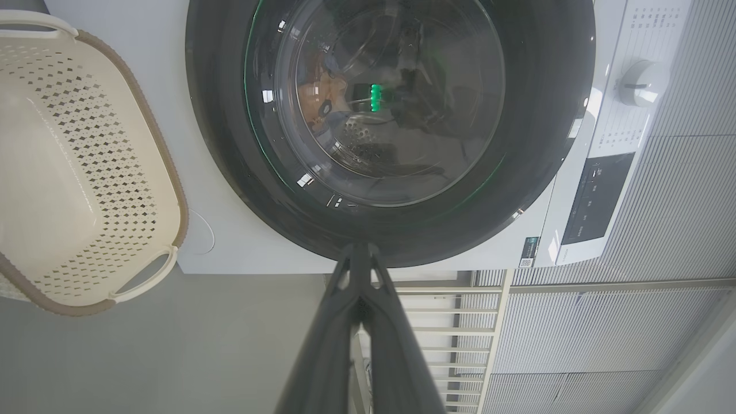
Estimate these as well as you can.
### So how far away from us is the washing machine seen at (253, 253) in this picture? Roughly is fine. Don't use digits.
Forty-nine centimetres

### Is distance camera to the surface at (66, 241) smaller than 20 centimetres?
No

### I need to know: is the dial seen at (638, 83) nearer the camera than the surface at (119, 376) is?
Yes

### distance from camera to the surface at (620, 112)? Roughly is fine. Don't use digits.
Thirty-three centimetres

